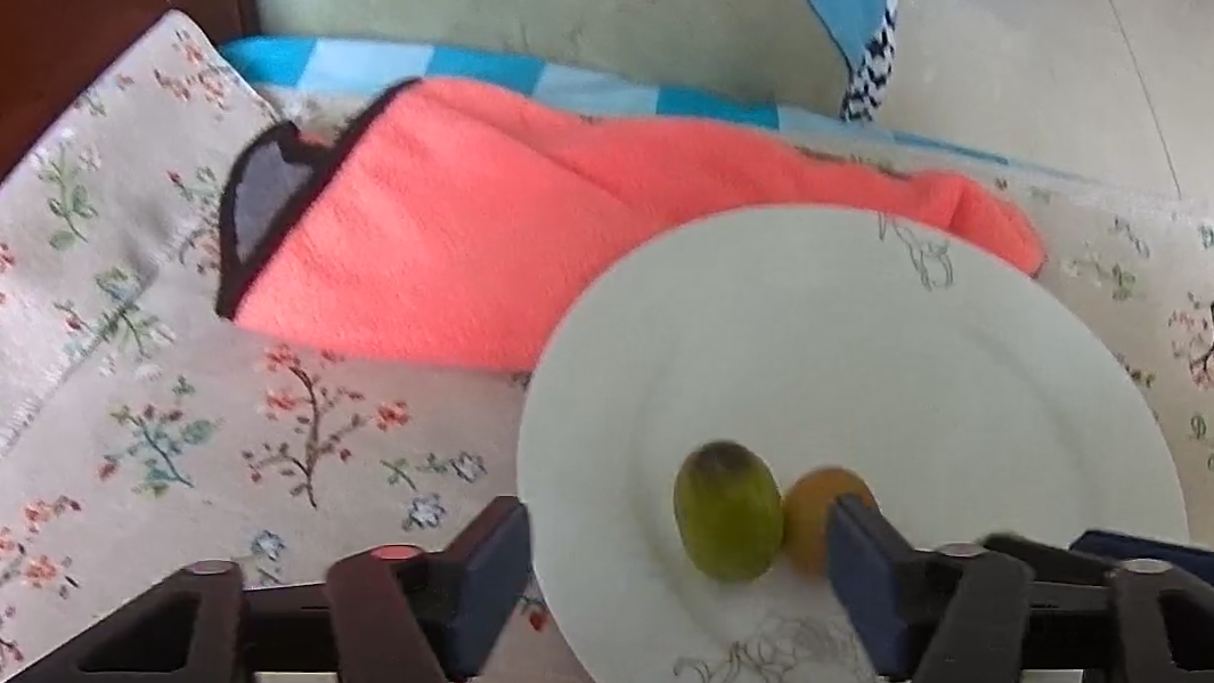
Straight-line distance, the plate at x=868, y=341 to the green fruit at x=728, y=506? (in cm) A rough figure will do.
Approximately 10cm
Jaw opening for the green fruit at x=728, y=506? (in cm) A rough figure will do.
Approximately 3cm
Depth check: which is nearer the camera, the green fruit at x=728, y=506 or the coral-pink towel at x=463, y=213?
The green fruit
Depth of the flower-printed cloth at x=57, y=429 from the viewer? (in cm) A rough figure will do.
Approximately 22cm
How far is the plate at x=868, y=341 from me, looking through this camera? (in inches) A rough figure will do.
Approximately 11in
